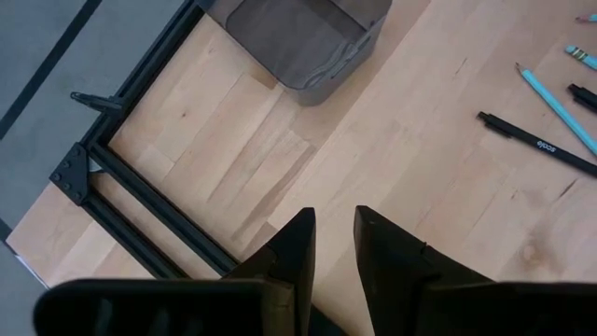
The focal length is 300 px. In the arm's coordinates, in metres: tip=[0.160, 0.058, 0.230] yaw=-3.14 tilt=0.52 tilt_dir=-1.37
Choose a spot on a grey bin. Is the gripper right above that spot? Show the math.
Grey bin: at (310, 37)
Going straight down, the gripper lands at: (335, 221)
Offset right in the image ~ -0.027 m
Offset up in the image ~ 0.227 m
Image right, in the arm's axes = (cos(yaw), sin(yaw)) = (cos(-3.14), sin(-3.14)) = (-1.000, -0.002)
Image up, in the arm's axes = (-sin(yaw), cos(yaw)) = (0.002, -1.000)
Move = offset right * image right + offset up * image up = -0.027 * (-1.000, -0.002) + 0.227 * (0.002, -1.000) = (0.027, -0.227) m
Goal = tip + move = (0.160, 0.058) + (0.027, -0.227) = (0.187, -0.169) m
Length of the move = sqrt(0.027**2 + (-0.227)**2) = 0.229 m
Lined up (within 0.02 m)? 0.229 >= 0.02, so no
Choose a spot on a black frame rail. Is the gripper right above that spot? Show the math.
Black frame rail: at (90, 150)
Going straight down, the gripper lands at: (335, 221)
Offset right in the image ~ -0.312 m
Offset up in the image ~ 0.090 m
Image right, in the arm's axes = (cos(yaw), sin(yaw)) = (cos(-3.14), sin(-3.14)) = (-1.000, -0.002)
Image up, in the arm's axes = (-sin(yaw), cos(yaw)) = (0.002, -1.000)
Move = offset right * image right + offset up * image up = -0.312 * (-1.000, -0.002) + 0.090 * (0.002, -1.000) = (0.312, -0.089) m
Goal = tip + move = (0.160, 0.058) + (0.312, -0.089) = (0.472, -0.031) m
Length of the move = sqrt(0.312**2 + (-0.089)**2) = 0.324 m
Lined up (within 0.02 m)? 0.324 >= 0.02, so no
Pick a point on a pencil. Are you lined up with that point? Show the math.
Pencil: at (535, 84)
Going straight down, the gripper lands at: (335, 221)
Offset right in the image ~ 0.221 m
Offset up in the image ~ 0.147 m
Image right, in the arm's axes = (cos(yaw), sin(yaw)) = (cos(-3.14), sin(-3.14)) = (-1.000, -0.002)
Image up, in the arm's axes = (-sin(yaw), cos(yaw)) = (0.002, -1.000)
Move = offset right * image right + offset up * image up = 0.221 * (-1.000, -0.002) + 0.147 * (0.002, -1.000) = (-0.221, -0.147) m
Goal = tip + move = (0.160, 0.058) + (-0.221, -0.147) = (-0.061, -0.089) m
Length of the move = sqrt((-0.221)**2 + (-0.147)**2) = 0.265 m
Lined up (within 0.02 m)? 0.265 >= 0.02, so no
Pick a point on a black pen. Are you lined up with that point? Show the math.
Black pen: at (500, 126)
Going straight down, the gripper lands at: (335, 221)
Offset right in the image ~ 0.180 m
Offset up in the image ~ 0.101 m
Image right, in the arm's axes = (cos(yaw), sin(yaw)) = (cos(-3.14), sin(-3.14)) = (-1.000, -0.002)
Image up, in the arm's axes = (-sin(yaw), cos(yaw)) = (0.002, -1.000)
Move = offset right * image right + offset up * image up = 0.180 * (-1.000, -0.002) + 0.101 * (0.002, -1.000) = (-0.180, -0.101) m
Goal = tip + move = (0.160, 0.058) + (-0.180, -0.101) = (-0.020, -0.043) m
Length of the move = sqrt((-0.180)**2 + (-0.101)**2) = 0.206 m
Lined up (within 0.02 m)? 0.206 >= 0.02, so no
